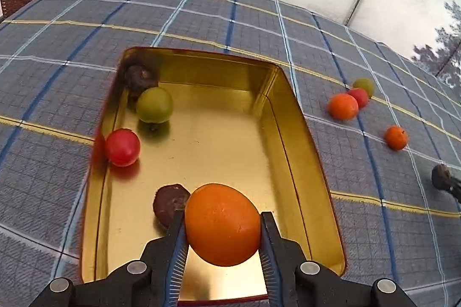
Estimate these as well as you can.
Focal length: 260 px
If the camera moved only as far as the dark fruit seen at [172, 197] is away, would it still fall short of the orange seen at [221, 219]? No
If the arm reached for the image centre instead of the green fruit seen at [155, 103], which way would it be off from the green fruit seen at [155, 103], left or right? Right
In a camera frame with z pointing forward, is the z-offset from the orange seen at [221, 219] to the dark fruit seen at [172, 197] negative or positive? Positive
